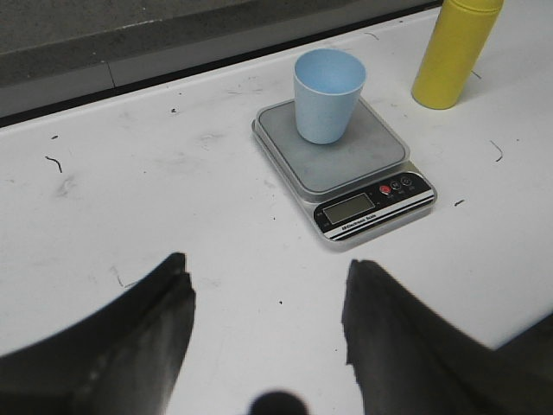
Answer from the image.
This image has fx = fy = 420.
> Does the camera see the spot at pixel (51, 60) at a greater distance than the spot at pixel (314, 389)? Yes or no?
yes
> The spot at pixel (256, 121) is how far from the camera?
Around 50.7 centimetres.
> How long would a straight line from the spot at pixel (288, 311) to the spot at pixel (51, 60) be?
My estimate is 39.5 centimetres.
> camera to the spot at pixel (288, 311) distance pls
39.9 centimetres from the camera.
> distance from camera to the spot at pixel (474, 39)?
Maybe 49.5 centimetres.
